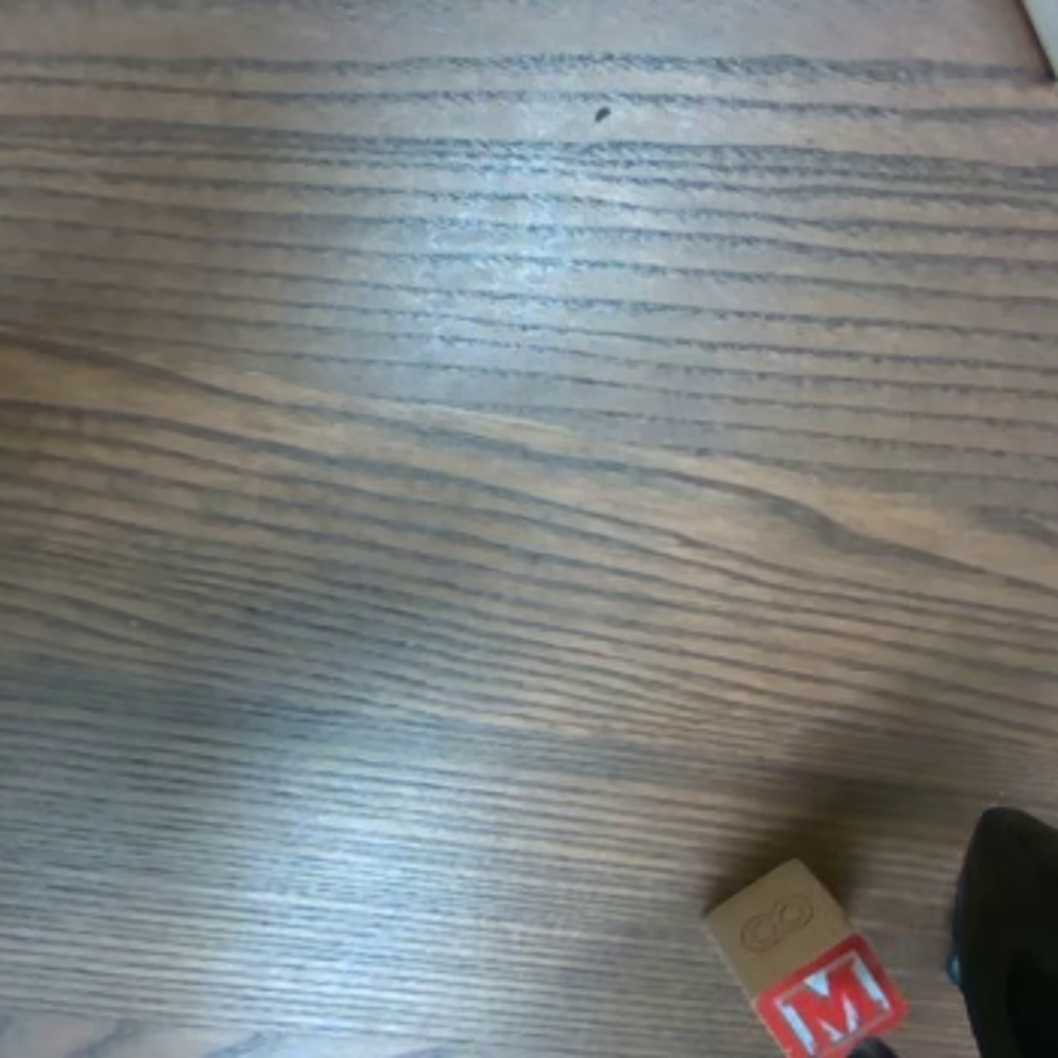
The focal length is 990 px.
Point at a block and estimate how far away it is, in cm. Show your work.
Location: (805, 965)
Edges: (751, 998), (857, 934)
Span in the image = sqrt((857 - 751)^2 + (998 - 934)^2) = 124 px
True span ≈ 2.9 cm
Depth = focal length * true span / span in the image = 990 * 2.9 / 124 = 23.2 cm
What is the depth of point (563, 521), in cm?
22.2
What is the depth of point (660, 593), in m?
0.229
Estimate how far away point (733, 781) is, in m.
0.244
